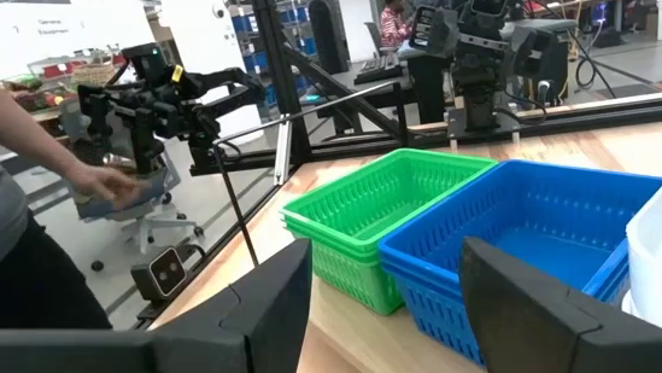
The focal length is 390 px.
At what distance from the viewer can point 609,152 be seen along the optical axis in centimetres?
54.9

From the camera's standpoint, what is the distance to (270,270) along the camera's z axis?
0.083 metres

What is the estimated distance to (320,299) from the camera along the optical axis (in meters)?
0.326

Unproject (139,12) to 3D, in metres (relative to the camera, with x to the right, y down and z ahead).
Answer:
(-1.537, -1.396, 3.205)

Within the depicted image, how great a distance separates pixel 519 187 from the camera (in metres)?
0.314

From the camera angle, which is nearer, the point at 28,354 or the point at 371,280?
the point at 28,354

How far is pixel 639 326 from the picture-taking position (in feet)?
0.190

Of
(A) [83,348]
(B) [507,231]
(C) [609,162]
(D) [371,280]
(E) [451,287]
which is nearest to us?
(A) [83,348]

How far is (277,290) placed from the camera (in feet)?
0.244

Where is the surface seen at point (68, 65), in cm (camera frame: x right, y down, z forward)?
(-189.8, -87.2, 290.5)

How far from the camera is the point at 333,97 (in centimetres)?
83.0

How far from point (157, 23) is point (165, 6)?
0.177 metres

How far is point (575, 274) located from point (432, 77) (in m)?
0.943

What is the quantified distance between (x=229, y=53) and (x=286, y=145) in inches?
122.01

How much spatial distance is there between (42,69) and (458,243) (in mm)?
3382

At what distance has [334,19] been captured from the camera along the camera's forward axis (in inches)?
79.05

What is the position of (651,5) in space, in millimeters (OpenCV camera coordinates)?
(3323, -1875, 3863)

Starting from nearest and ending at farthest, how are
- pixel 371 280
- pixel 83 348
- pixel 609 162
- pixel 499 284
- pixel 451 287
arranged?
pixel 83 348
pixel 499 284
pixel 451 287
pixel 371 280
pixel 609 162

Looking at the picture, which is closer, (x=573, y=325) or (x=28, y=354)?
(x=28, y=354)

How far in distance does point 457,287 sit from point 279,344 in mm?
144

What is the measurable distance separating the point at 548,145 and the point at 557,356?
657mm

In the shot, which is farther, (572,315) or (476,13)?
(476,13)

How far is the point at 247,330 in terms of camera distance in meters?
0.061
